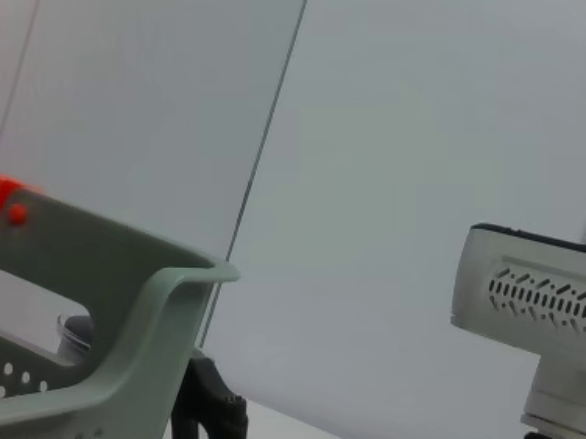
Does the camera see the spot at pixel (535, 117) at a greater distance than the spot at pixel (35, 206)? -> Yep.
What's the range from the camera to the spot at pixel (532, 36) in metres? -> 0.852
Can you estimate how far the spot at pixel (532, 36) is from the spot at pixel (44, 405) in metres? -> 0.699
